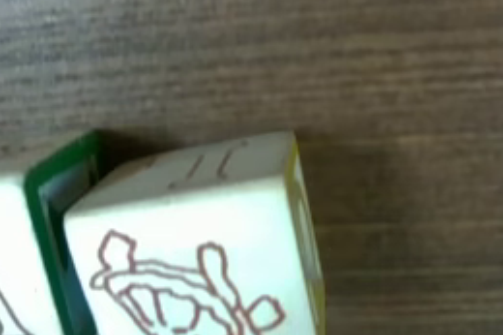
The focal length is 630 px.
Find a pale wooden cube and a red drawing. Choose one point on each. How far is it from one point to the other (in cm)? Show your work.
Pale wooden cube: pixel (188, 231), depth ≈ 8.0 cm
Red drawing: pixel (180, 301), depth ≈ 8.4 cm
Offset in the image plane ≈ 0.9 cm
Depth offset = 8.4 − 8.0 = 0.4 cm
Distance = √(offset in the image plane² + depth offset²) = √(0.9² + 0.4²) = 1.0 cm
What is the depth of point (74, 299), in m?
0.093
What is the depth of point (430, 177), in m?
0.103
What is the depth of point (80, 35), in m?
0.103
